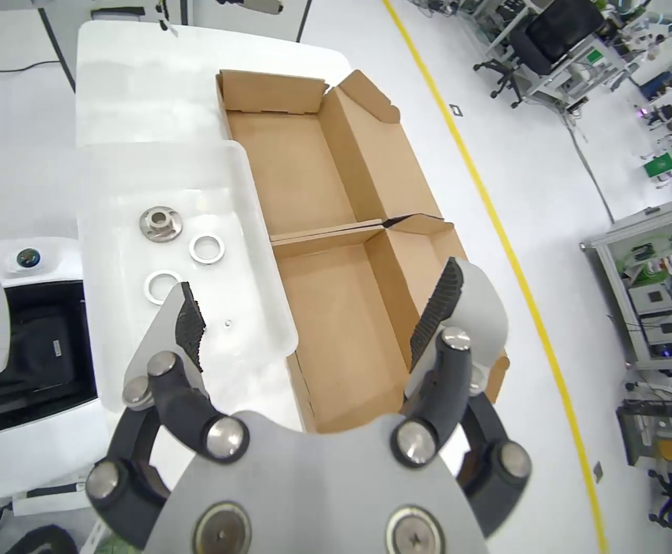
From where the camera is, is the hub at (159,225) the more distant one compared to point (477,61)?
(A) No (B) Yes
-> A
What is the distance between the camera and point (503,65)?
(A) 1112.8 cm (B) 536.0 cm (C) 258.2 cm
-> C
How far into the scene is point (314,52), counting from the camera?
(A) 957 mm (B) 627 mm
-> B
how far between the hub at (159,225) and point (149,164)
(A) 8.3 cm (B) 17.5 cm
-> A
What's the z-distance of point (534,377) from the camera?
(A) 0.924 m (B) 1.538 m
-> B
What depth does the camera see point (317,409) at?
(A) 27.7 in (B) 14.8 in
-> B
